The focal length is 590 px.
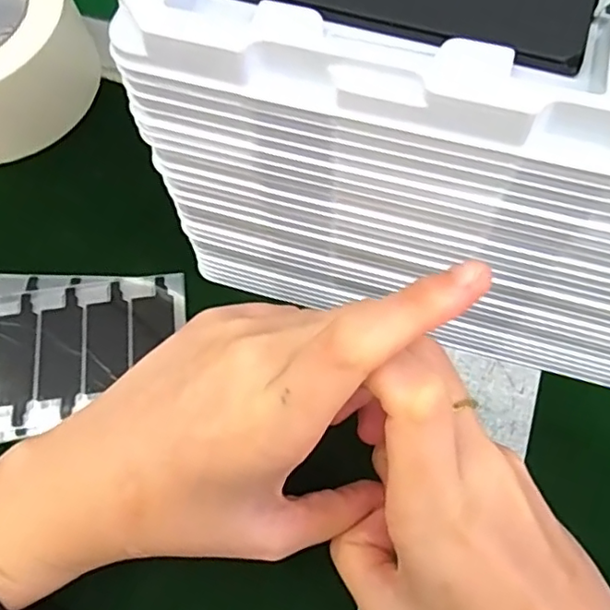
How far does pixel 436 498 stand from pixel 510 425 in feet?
0.35

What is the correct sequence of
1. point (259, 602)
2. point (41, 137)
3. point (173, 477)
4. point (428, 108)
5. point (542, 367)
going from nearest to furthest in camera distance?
1. point (428, 108)
2. point (173, 477)
3. point (259, 602)
4. point (542, 367)
5. point (41, 137)

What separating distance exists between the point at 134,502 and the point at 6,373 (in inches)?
4.83

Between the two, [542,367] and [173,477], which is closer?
[173,477]

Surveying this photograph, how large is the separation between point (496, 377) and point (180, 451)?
0.486 ft

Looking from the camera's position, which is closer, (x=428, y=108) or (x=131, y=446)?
(x=428, y=108)

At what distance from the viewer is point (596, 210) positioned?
159mm

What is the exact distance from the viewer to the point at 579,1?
160 millimetres

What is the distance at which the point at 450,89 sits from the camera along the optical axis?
140mm

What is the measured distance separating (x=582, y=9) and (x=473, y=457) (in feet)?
0.42

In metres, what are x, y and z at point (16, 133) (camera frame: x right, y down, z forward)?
(-0.146, -0.087, 0.302)

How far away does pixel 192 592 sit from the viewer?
9.03 inches

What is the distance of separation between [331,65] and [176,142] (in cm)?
6.4

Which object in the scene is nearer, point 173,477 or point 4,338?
point 173,477

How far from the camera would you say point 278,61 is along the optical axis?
152 mm

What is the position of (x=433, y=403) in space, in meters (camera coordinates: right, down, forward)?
(0.033, 0.025, 0.150)

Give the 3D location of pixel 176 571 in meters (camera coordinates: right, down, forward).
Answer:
(-0.049, 0.102, 0.232)

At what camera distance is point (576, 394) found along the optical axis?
255mm

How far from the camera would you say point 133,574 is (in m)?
0.23

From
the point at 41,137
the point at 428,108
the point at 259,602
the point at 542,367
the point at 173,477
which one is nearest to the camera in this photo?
the point at 428,108

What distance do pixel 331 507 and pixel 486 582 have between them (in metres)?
0.06

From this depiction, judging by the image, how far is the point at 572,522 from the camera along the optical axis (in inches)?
9.00

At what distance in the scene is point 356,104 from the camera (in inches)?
5.92
